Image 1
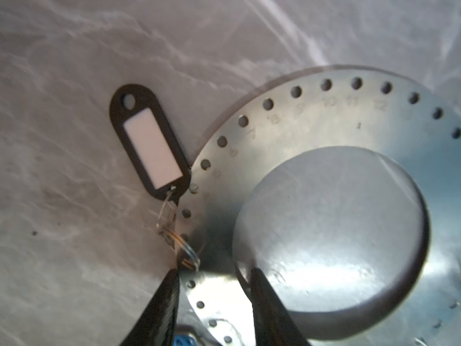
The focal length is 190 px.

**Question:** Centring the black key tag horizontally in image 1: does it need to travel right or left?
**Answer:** right

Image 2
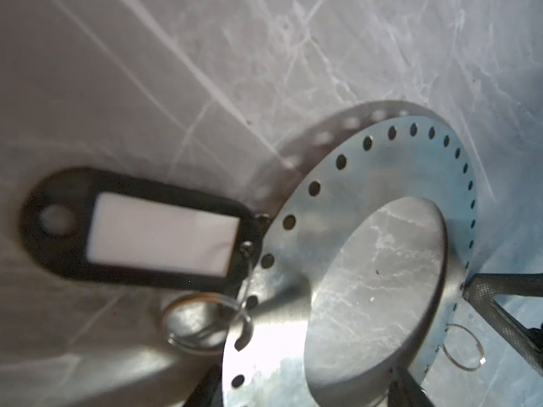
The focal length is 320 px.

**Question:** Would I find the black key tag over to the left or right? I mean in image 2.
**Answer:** left

